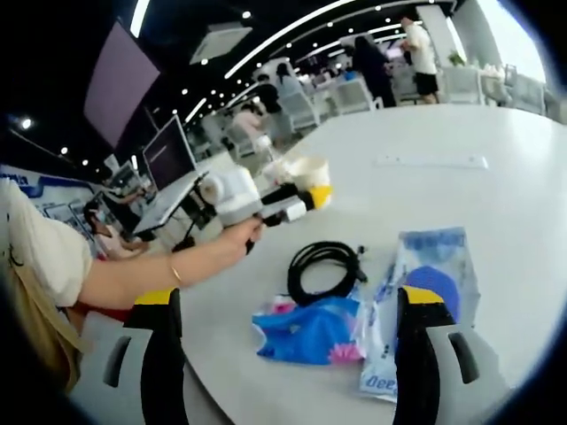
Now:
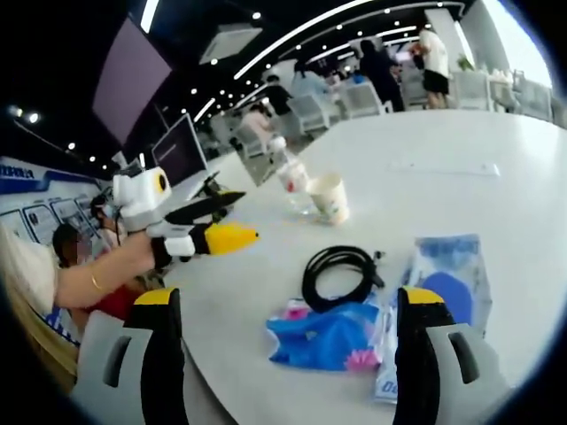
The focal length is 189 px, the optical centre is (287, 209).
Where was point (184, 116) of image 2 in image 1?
[174, 117]
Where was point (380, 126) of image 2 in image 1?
[369, 122]
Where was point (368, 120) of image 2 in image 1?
[357, 116]
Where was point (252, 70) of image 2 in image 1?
[243, 69]
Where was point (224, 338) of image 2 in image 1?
[214, 334]
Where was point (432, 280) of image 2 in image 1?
[417, 274]
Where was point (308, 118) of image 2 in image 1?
[298, 116]
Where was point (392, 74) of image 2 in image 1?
[384, 70]
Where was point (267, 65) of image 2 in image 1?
[258, 64]
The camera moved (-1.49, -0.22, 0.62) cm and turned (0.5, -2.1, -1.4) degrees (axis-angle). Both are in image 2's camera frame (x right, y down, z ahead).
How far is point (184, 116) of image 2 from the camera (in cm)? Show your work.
Same point in image 1: (174, 117)
Lens distortion: too large to triangulate
Depth ≈ 53.5 cm
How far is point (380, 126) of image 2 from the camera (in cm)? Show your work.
Same point in image 1: (369, 122)
Lens distortion: too large to triangulate
Depth ≈ 68.1 cm
